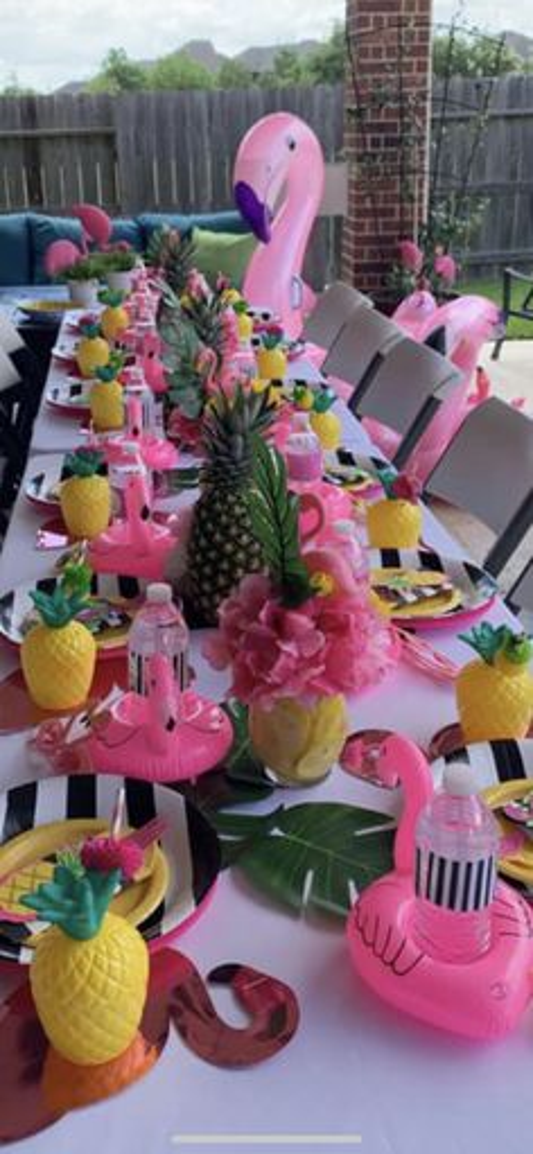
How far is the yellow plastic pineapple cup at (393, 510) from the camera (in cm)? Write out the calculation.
Opposite edges: (389, 471), (389, 549)
True size ≈ 11.7 cm
Apparent size = 549 - 471 = 78 px
Focal length ≈ 1080 px
Distance from the camera = focal length * true size / apparent size = 1080 * 11.7 / 78 = 162.0 cm
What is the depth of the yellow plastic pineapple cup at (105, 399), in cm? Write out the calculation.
Opposite edges: (111, 357), (111, 432)
True size ≈ 15.9 cm
Apparent size = 432 - 357 = 75 px
Distance from the camera = focal length * true size / apparent size = 1080 * 15.9 / 75 = 229.0 cm
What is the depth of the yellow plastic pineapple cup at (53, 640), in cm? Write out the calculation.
Opposite edges: (58, 582), (58, 713)
True size ≈ 14.6 cm
Apparent size = 713 - 582 = 131 px
Distance from the camera = focal length * true size / apparent size = 1080 * 14.6 / 131 = 120.4 cm
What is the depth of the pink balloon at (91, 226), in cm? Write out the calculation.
Opposite edges: (81, 204), (103, 248)
True size ≈ 22.4 cm
Apparent size = sqrt((103 - 81)^2 + (248 - 204)^2) = 49 px
Distance from the camera = focal length * true size / apparent size = 1080 * 22.4 / 49 = 493.7 cm
